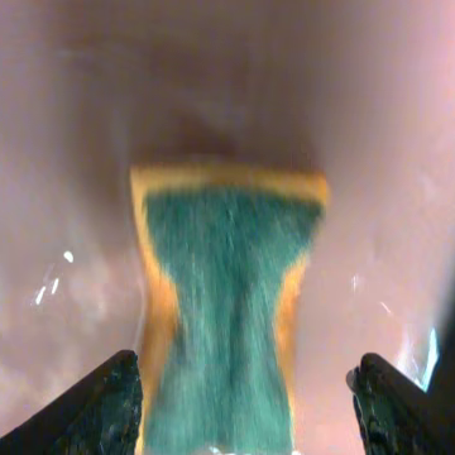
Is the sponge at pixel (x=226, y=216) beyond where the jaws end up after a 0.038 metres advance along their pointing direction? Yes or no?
no
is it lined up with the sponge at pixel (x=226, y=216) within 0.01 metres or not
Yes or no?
no
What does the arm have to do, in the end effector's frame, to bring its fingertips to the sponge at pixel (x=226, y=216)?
left 0.005 metres; up 0.028 metres; forward 0.027 metres
